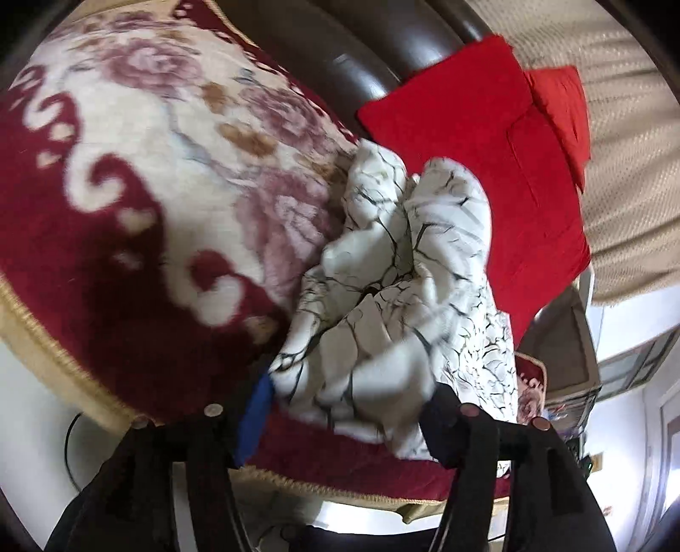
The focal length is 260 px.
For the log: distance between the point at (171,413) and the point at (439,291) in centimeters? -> ~15.0 cm
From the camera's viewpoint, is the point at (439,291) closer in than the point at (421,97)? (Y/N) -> Y
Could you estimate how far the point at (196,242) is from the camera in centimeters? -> ~13.6 cm
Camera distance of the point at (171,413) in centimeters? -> ~10.3 cm
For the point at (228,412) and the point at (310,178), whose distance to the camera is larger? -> The point at (310,178)
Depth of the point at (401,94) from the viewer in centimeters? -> ~43.0 cm
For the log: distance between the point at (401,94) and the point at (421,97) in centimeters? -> ~5.4 cm
